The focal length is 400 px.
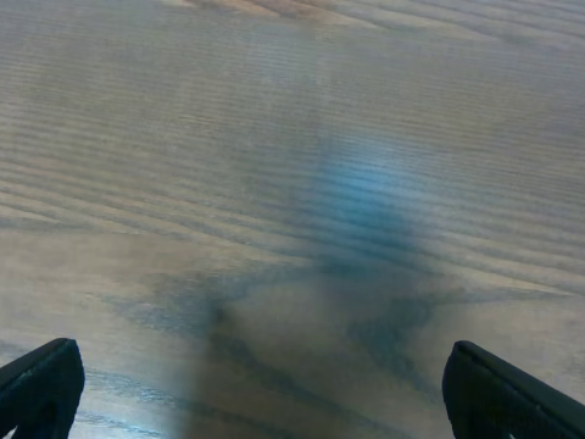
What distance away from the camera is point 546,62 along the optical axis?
11.21 inches

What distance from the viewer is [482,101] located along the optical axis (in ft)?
0.87

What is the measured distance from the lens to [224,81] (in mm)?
254

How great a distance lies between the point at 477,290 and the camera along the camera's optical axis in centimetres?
20.9

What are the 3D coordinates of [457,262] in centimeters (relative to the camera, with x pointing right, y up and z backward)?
(8.6, -2.3, -21.4)

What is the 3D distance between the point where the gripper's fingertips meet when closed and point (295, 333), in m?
0.10

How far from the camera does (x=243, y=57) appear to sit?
0.26m

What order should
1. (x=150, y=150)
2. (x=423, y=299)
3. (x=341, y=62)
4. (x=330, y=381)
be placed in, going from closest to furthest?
1. (x=330, y=381)
2. (x=423, y=299)
3. (x=150, y=150)
4. (x=341, y=62)

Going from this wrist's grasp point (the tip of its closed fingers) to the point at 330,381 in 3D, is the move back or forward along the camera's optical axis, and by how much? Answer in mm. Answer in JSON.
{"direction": "forward", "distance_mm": 88}

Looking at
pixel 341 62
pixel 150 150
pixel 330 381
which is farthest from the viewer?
pixel 341 62

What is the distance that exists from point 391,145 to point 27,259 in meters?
0.21

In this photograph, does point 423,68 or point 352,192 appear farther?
point 423,68

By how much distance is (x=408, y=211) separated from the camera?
8.84 inches

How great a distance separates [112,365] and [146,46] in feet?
0.67

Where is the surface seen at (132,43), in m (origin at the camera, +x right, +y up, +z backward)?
(-0.110, 0.121, -0.262)

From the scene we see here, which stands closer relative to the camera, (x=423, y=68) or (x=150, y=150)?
(x=150, y=150)

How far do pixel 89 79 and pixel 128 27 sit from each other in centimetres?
5.2

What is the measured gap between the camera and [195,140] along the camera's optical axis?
23.2 cm

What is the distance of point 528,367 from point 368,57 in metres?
0.20

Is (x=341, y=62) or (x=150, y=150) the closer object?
(x=150, y=150)

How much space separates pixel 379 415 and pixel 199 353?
86mm

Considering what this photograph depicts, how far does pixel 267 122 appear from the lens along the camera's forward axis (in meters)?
0.24

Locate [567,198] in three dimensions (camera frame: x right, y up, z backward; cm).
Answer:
(15.6, 1.2, -23.8)

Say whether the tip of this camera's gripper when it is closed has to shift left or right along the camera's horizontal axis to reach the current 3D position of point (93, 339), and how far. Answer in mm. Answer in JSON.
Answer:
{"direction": "left", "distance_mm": 86}

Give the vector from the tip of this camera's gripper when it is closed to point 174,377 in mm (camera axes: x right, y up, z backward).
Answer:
(-45, -38, -82)

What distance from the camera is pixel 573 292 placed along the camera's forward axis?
0.21 meters

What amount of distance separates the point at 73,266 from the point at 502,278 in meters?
0.22
